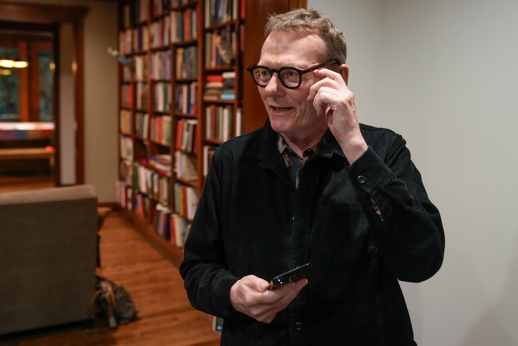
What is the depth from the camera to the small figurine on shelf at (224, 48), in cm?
329.7
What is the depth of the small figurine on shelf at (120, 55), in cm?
549.6
